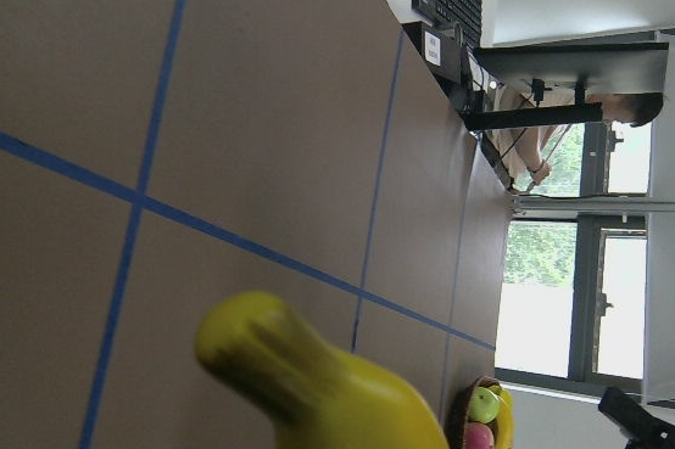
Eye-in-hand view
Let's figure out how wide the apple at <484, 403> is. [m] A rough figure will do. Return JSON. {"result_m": 0.06}
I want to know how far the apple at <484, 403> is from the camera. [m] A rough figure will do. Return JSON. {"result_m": 1.13}
